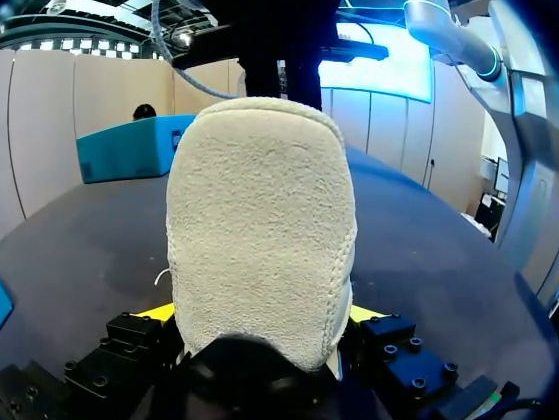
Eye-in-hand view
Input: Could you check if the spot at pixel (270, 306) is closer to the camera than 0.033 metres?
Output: No
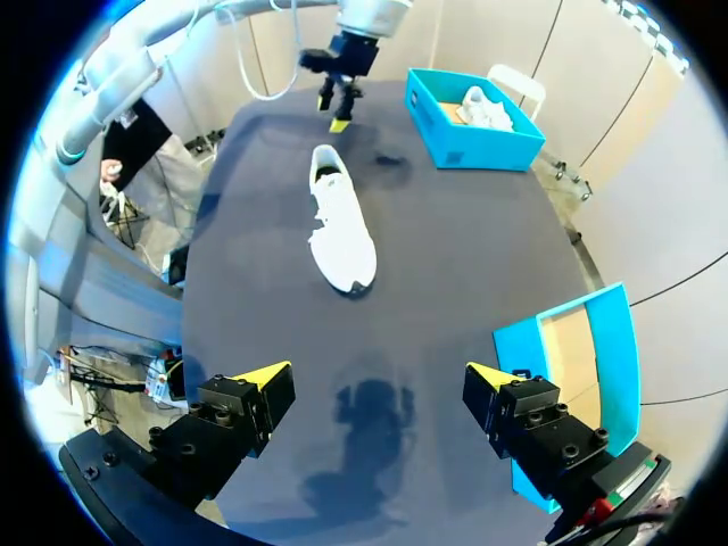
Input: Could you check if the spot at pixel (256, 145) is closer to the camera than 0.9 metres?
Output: Yes
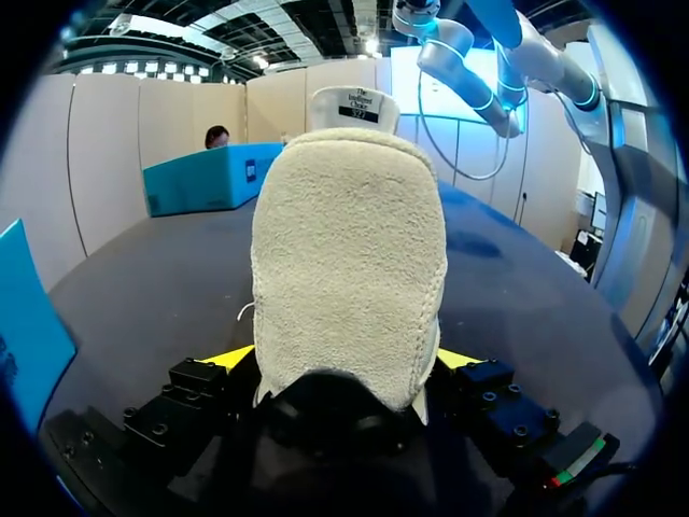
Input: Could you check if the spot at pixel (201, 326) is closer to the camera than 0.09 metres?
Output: No
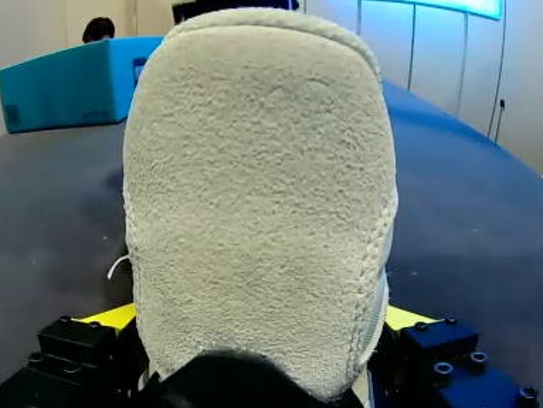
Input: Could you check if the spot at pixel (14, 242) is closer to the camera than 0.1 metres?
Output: No
